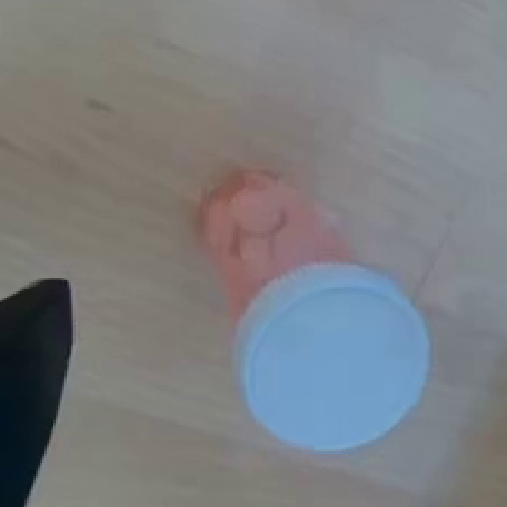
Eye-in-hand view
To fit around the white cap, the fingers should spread three centimetres.
